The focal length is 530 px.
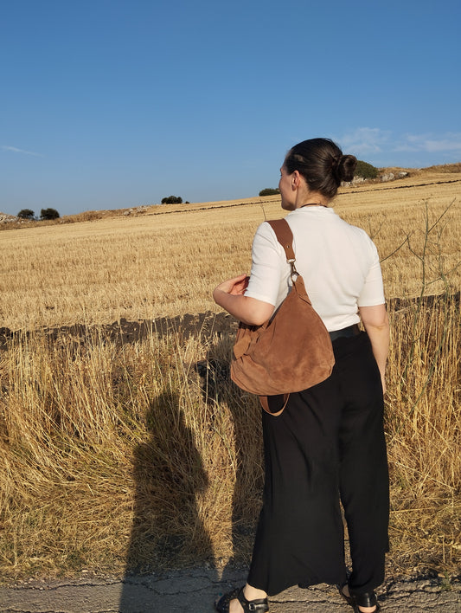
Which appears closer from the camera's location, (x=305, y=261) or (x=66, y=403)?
(x=305, y=261)

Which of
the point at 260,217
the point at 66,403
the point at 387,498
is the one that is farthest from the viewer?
the point at 260,217

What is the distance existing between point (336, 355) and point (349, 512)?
0.69 meters

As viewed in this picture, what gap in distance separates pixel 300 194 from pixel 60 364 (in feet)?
8.60

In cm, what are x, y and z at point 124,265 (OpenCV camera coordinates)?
(-308, -119, 1538)

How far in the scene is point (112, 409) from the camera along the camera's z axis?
136 inches

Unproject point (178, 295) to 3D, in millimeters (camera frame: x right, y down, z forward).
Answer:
(-998, -208, 10219)

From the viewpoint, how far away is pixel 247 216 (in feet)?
99.9

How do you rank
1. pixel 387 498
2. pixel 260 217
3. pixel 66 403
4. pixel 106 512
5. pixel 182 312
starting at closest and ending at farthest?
pixel 387 498 → pixel 106 512 → pixel 66 403 → pixel 182 312 → pixel 260 217

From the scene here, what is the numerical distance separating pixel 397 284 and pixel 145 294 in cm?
470

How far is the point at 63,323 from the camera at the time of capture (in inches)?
339

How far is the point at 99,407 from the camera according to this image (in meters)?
3.53

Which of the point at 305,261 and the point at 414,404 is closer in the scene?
the point at 305,261

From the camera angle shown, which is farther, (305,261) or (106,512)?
(106,512)

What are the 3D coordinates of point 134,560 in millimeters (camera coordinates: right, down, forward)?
(-486, 1286, 2693)

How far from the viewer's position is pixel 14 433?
11.3ft

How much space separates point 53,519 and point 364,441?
191 centimetres

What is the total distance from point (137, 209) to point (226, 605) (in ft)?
184

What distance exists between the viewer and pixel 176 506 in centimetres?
308

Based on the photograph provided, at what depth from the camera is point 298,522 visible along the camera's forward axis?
2.08m

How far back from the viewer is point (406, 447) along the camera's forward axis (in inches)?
128

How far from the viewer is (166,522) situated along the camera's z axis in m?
2.97

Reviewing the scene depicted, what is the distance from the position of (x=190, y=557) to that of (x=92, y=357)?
1.61 meters
